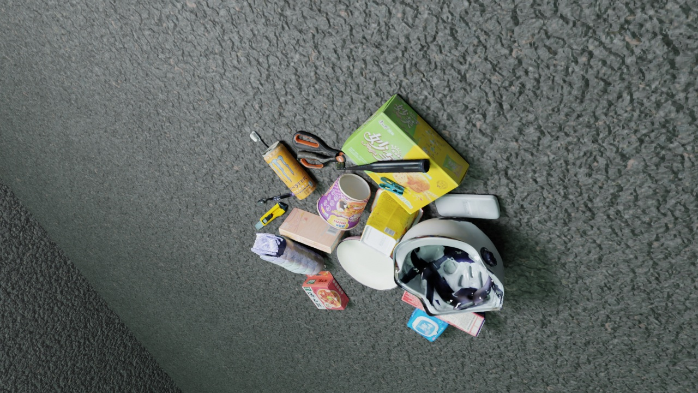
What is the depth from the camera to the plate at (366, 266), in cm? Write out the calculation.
Edge pixels: (337, 246), (397, 286)
Actual size parallel to the image plane ≈ 19.1 cm
Size in the image = √((397 − 337)² + (286 − 246)²) = 72 px
Focal length ≈ 500 px
Distance = focal length × actual size / size in the image = 500 × 19.1 / 72 = 132.6 cm
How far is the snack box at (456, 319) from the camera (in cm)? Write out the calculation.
Edge pixels: (401, 299), (484, 323)
Actual size parallel to the image plane ≈ 21.8 cm
Size in the image = √((484 − 401)² + (323 − 299)²) = 86 px
Distance = focal length × actual size / size in the image = 500 × 21.8 / 86 = 126.7 cm
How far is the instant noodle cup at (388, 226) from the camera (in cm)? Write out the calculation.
Edge pixels: (391, 192), (363, 243)
Actual size parallel to the image plane ≈ 12.9 cm
Size in the image = √((391 − 363)² + (243 − 192)²) = 58 px
Distance = focal length × actual size / size in the image = 500 × 12.9 / 58 = 111.2 cm
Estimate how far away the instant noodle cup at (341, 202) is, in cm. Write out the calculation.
Edge pixels: (365, 180), (328, 223)
Actual size parallel to the image plane ≈ 13.2 cm
Size in the image = √((365 − 328)² + (223 − 180)²) = 57 px
Distance = focal length × actual size / size in the image = 500 × 13.2 / 57 = 115.8 cm
